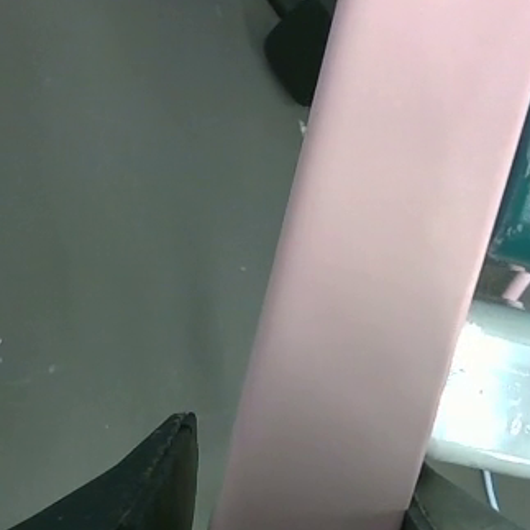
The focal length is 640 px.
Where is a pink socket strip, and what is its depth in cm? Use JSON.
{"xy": [438, 36], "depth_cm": 7.8}
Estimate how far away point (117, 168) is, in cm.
25.1
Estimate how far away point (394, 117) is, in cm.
8.0
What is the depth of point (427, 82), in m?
0.079
